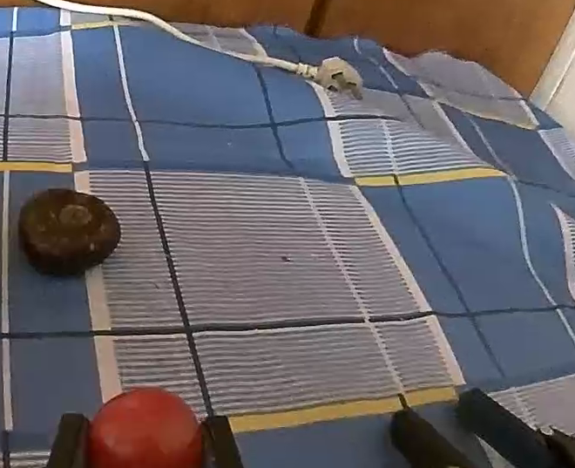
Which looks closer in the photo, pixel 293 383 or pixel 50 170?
pixel 293 383

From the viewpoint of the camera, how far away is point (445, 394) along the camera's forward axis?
24.8 cm

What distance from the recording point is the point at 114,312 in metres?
0.214

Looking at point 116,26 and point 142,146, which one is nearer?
point 142,146

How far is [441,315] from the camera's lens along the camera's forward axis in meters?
0.287

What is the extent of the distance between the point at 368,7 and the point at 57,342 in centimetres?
47.9

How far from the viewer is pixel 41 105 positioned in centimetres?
29.9

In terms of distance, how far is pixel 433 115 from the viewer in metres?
0.482

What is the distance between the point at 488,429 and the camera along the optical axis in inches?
8.81

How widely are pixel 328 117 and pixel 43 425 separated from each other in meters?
0.270

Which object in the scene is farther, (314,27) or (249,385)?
(314,27)

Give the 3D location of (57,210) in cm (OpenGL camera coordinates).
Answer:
(-9.8, 1.1, -21.6)

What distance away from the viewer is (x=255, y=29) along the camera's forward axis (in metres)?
0.492

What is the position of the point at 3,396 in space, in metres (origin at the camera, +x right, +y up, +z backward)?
(-0.101, -0.058, -0.167)

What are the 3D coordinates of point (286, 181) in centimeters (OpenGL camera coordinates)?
(0.0, 3.1, -32.1)

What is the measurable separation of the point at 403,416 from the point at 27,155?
0.229 m

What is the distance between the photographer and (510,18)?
603mm

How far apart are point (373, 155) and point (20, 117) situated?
0.753ft

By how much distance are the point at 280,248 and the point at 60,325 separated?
123 mm

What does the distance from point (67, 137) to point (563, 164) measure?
0.509m

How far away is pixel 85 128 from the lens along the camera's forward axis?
294 mm

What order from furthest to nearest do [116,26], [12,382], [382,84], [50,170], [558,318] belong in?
[382,84] > [116,26] > [558,318] > [50,170] > [12,382]

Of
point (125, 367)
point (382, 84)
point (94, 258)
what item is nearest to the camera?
point (125, 367)
